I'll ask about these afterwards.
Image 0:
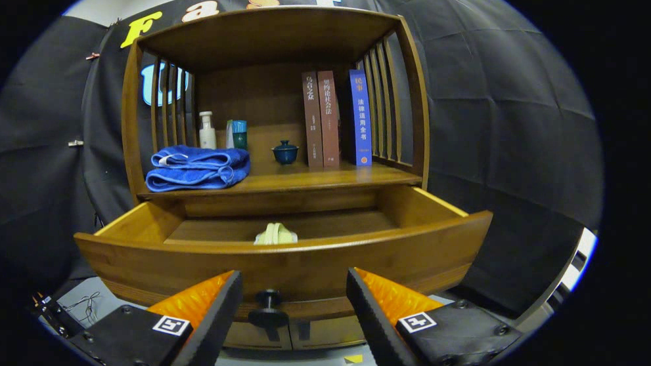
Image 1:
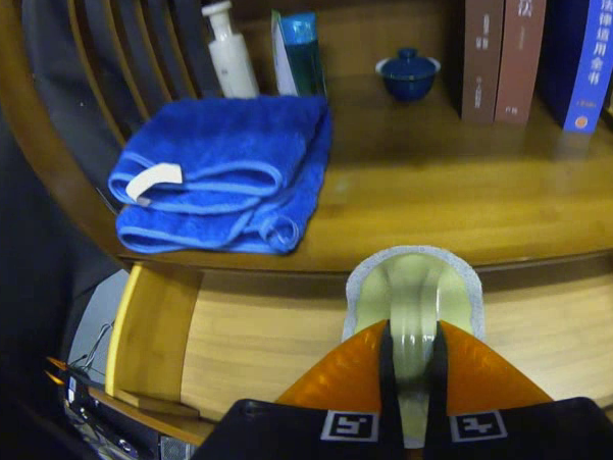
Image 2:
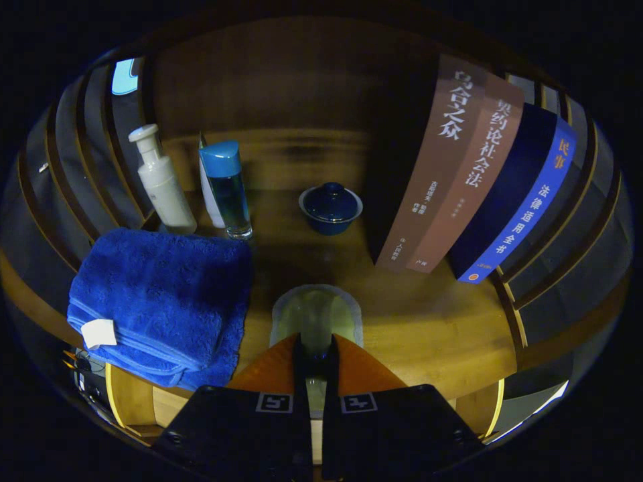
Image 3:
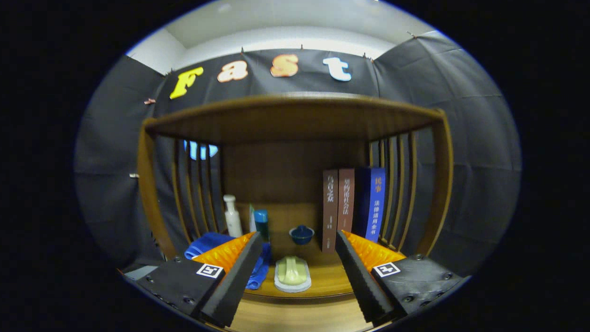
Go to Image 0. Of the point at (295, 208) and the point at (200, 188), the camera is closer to the point at (200, 188).
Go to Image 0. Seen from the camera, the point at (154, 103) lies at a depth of 328 millimeters.
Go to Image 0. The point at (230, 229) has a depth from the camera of 397 millimeters.
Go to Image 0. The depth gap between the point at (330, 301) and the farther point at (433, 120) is 681 millimeters.
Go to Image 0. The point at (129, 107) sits 241 millimeters from the camera.
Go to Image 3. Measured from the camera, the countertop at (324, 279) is 244 millimeters away.
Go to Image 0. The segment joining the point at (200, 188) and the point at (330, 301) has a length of 280 millimeters.
